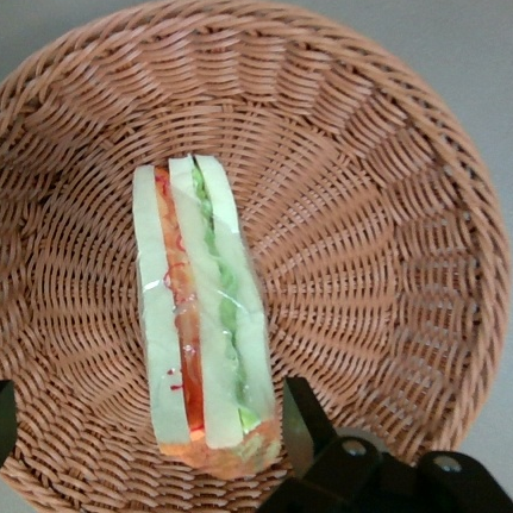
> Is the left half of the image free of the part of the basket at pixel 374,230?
Yes.
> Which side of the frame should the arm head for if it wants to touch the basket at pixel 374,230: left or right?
Right.
